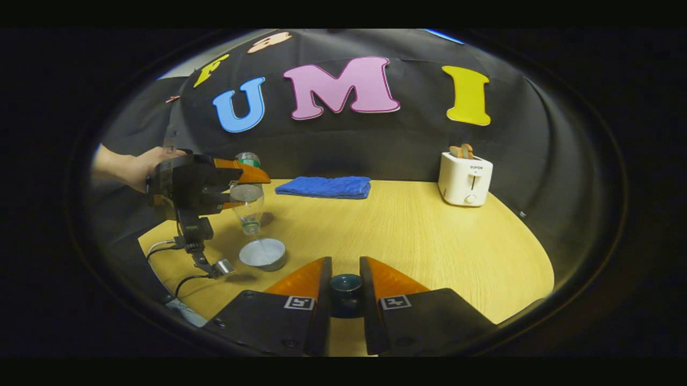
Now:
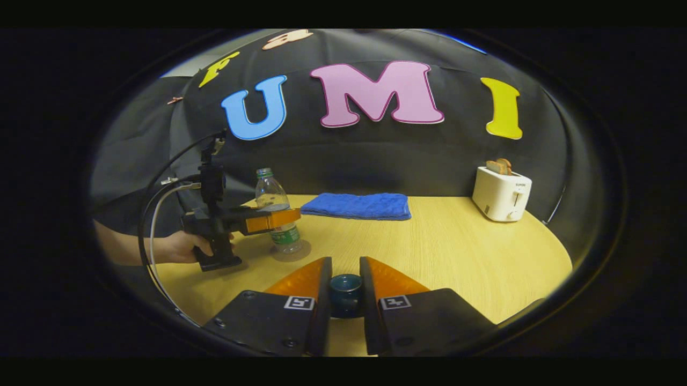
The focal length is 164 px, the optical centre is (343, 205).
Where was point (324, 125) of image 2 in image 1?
[294, 118]
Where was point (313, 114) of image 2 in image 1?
[286, 109]
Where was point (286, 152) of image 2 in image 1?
[266, 142]
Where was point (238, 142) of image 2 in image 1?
[226, 134]
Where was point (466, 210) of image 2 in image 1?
[426, 193]
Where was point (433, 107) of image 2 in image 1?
[389, 97]
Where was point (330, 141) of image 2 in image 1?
[300, 131]
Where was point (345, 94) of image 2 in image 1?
[311, 91]
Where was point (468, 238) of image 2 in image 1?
[420, 217]
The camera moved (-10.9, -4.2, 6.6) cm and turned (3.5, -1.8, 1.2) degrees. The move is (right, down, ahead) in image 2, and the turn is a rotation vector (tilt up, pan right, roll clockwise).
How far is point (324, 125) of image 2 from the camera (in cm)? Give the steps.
Same point in image 1: (294, 118)
Lens distortion: too large to triangulate
Depth by eye: about 44.5 cm
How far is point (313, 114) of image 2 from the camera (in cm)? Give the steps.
Same point in image 1: (286, 109)
Lens distortion: too large to triangulate
Depth by eye: about 41.9 cm
